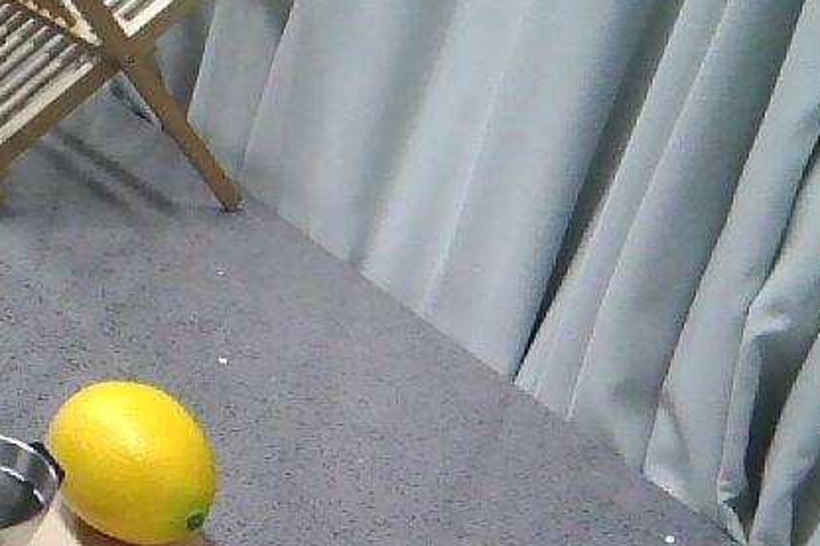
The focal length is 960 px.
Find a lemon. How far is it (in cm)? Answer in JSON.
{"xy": [129, 444], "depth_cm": 40.1}
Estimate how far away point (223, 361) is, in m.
0.645
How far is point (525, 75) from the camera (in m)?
0.686
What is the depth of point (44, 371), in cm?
57.8
